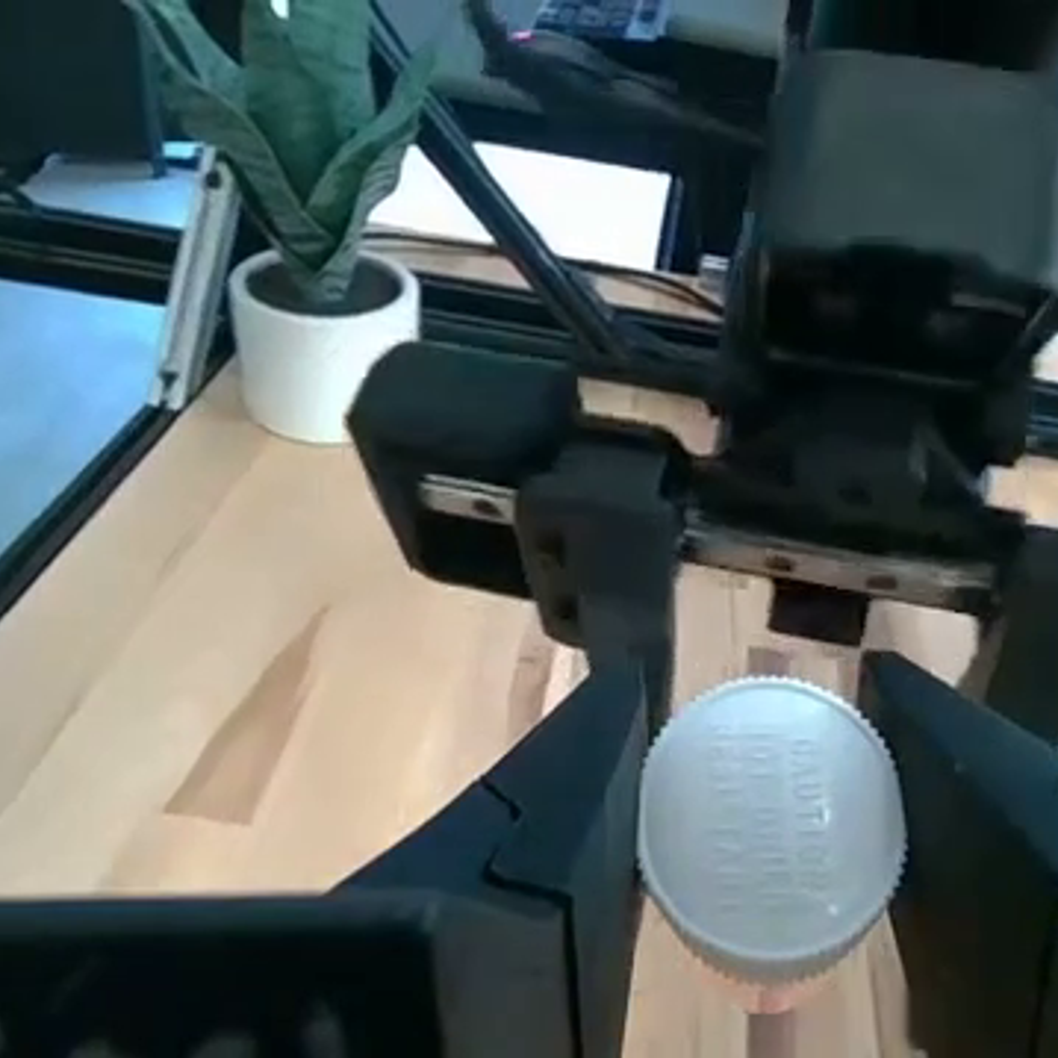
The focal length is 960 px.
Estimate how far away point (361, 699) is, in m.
0.39
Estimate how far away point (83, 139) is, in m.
2.62
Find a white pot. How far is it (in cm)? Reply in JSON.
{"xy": [305, 352], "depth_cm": 49.3}
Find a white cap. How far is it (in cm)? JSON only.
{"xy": [770, 841], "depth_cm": 8.6}
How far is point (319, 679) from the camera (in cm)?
39.8
